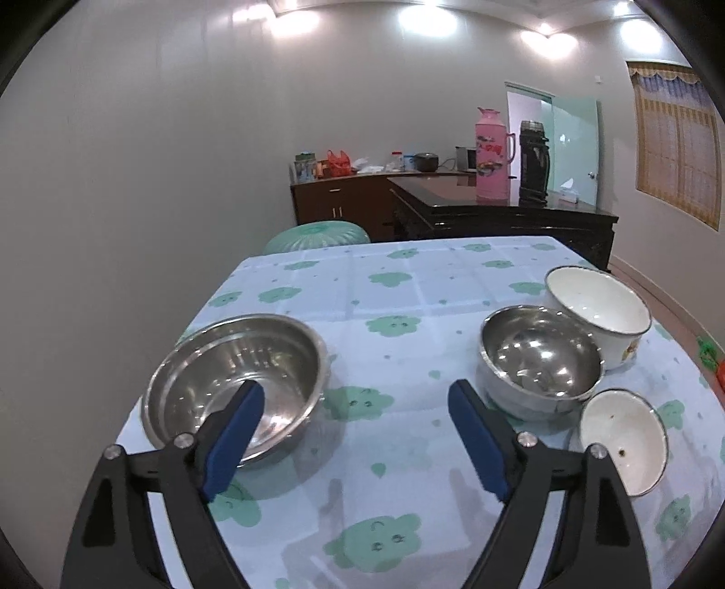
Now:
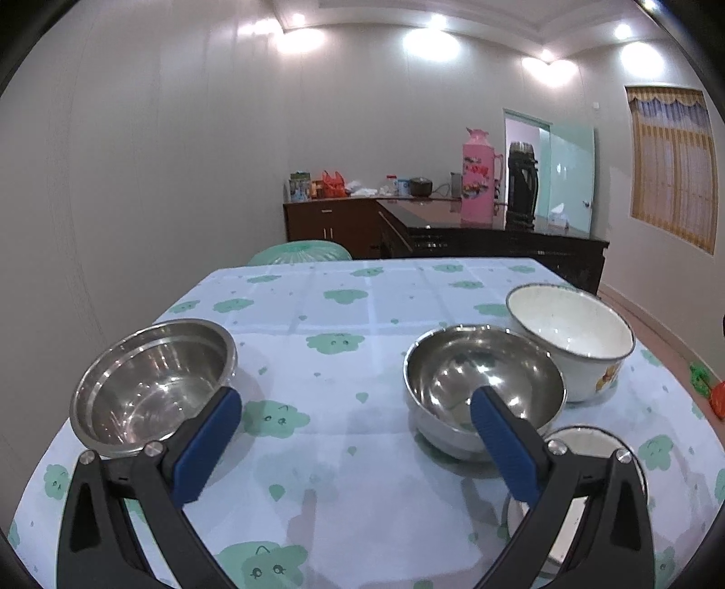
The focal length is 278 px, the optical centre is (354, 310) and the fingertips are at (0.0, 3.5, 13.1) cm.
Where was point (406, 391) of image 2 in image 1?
[478, 366]
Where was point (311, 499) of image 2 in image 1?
[413, 471]
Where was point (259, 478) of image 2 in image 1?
[359, 459]
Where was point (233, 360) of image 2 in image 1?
[324, 352]
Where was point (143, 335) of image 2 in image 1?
[213, 331]
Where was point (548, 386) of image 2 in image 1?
[590, 358]
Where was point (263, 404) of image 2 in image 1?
[343, 390]
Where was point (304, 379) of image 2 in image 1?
[377, 362]
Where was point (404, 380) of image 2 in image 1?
[481, 356]
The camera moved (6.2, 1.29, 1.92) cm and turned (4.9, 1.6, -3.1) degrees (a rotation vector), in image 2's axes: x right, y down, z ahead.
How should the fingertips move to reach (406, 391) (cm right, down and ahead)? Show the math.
In image 1: (478, 366)
Lens distortion: too large to triangulate
Depth ≈ 24.7 cm
Right of the camera ≈ 4.8 cm
Down from the camera ≈ 7.5 cm
Offset = (right, down, depth) - fingertips = (4.8, 7.5, 24.7) - (0.0, 3.5, 13.1) = (4.8, 4.0, 11.6) cm
Would the fingertips close on that exact spot? no
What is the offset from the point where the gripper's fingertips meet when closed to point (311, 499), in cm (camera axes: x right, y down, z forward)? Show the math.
In image 1: (413, 471)
Lens distortion: too large to triangulate
Depth ≈ 15.5 cm
Right of the camera ≈ -2.9 cm
Down from the camera ≈ 12.8 cm
Offset = (right, down, depth) - fingertips = (-2.9, 12.8, 15.5) - (0.0, 3.5, 13.1) = (-2.9, 9.3, 2.4) cm
Would the fingertips close on that exact spot? no
